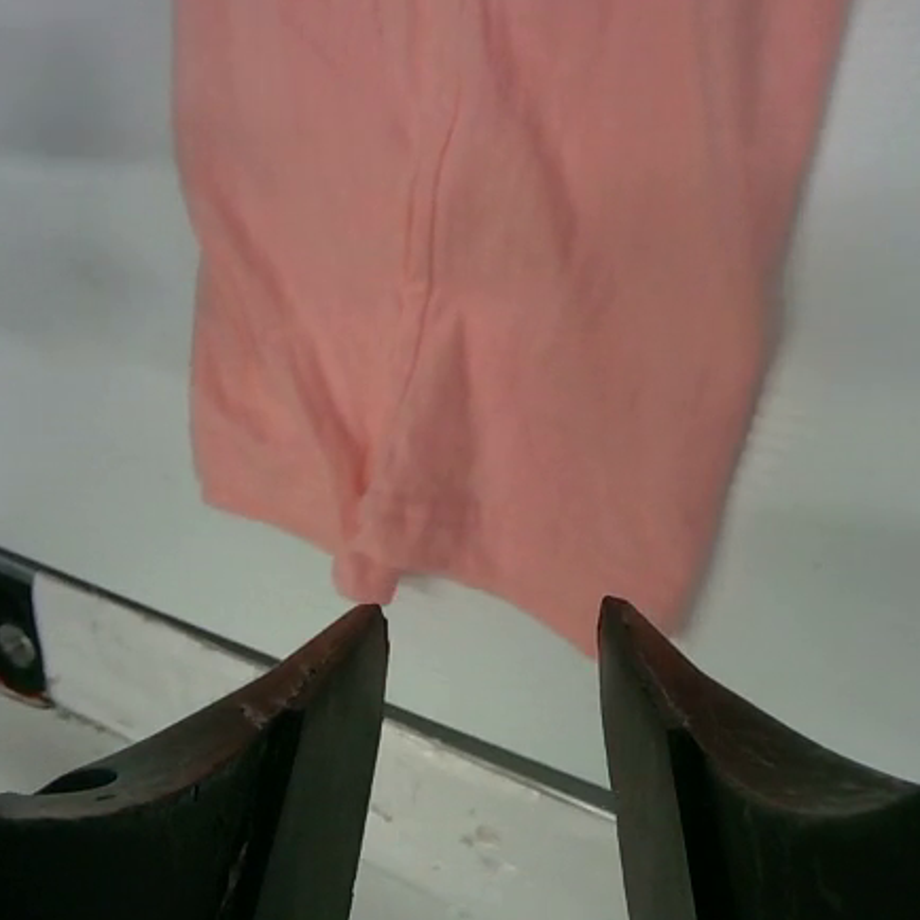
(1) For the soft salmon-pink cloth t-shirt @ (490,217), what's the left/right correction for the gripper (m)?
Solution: Left: 0.003 m
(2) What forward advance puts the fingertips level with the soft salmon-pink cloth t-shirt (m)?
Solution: Roughly 0.147 m
